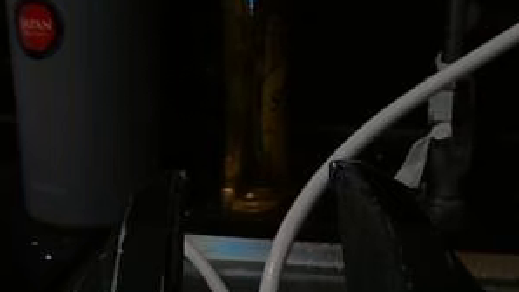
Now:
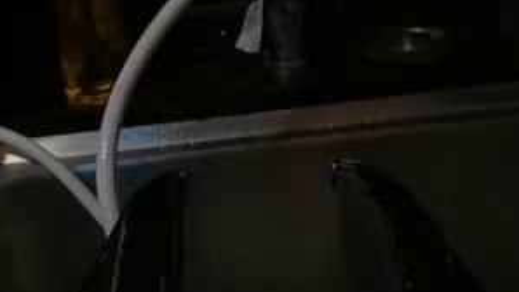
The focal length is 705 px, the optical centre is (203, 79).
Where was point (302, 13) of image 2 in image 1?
[469, 156]
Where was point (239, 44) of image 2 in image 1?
[398, 176]
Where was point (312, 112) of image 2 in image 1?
[466, 258]
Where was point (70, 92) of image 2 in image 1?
[225, 193]
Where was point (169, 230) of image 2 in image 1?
on the gripper
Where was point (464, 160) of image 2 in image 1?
out of view
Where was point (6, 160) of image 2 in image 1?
hidden
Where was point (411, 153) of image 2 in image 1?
out of view
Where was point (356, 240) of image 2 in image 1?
on the gripper
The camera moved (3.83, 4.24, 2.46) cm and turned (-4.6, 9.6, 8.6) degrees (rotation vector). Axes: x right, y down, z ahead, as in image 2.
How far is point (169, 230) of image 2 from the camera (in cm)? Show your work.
In image 1: it moves with the camera, so can't triangulate
Estimated depth: about 8.8 cm
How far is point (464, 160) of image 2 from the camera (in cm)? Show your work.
In image 1: out of view, so can't triangulate
Estimated depth: about 51.3 cm
